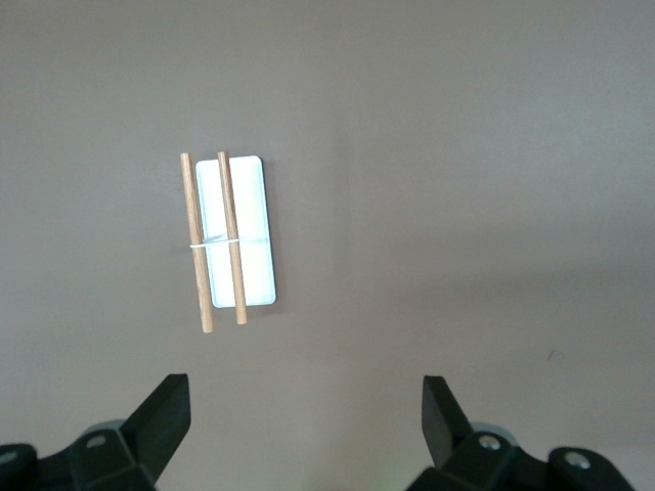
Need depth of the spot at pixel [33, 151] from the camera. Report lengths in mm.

653

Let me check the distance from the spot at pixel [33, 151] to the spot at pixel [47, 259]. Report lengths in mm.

181

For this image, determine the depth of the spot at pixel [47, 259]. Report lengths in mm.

675

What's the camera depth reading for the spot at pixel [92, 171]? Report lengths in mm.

653

